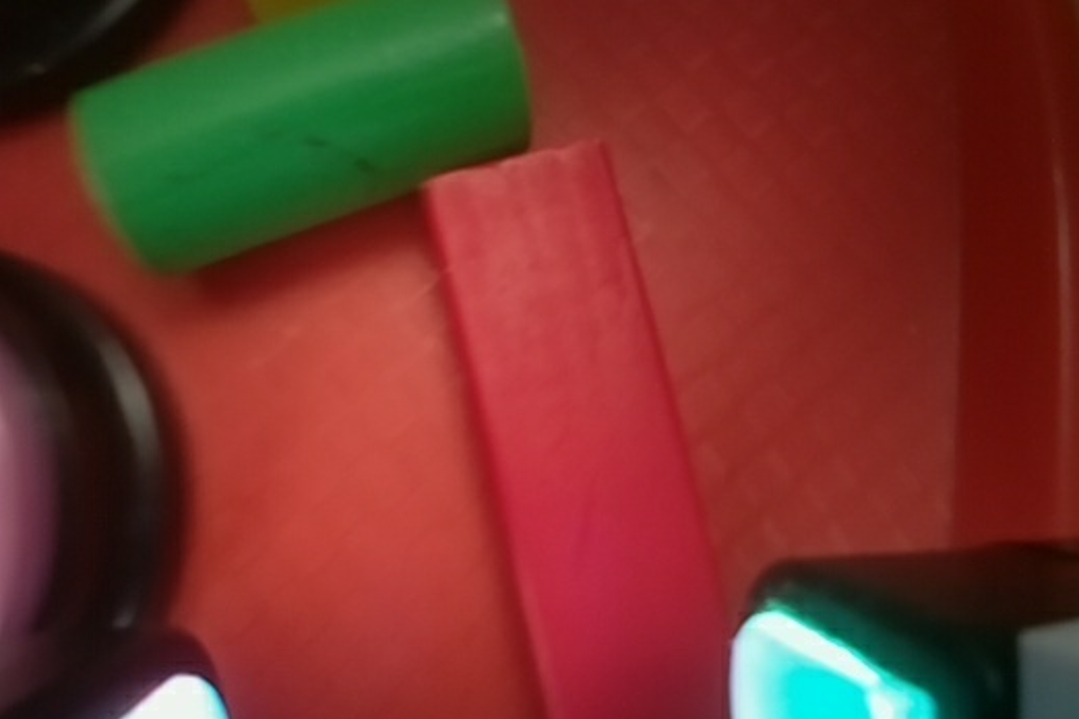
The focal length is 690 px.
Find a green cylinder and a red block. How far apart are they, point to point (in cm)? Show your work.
Green cylinder: pixel (309, 114), depth ≈ 9.4 cm
Red block: pixel (575, 496), depth ≈ 9.8 cm
Difference in the image plane ≈ 6.6 cm
Depth difference = 9.8 - 9.4 = 0.4 cm
Total distance = sqrt(difference in the image plane^2 + depth difference^2) = sqrt(6.6^2 + 0.4^2) = 6.6 cm
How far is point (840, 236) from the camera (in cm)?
11.6
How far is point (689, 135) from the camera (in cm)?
11.8
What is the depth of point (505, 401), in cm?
9.9
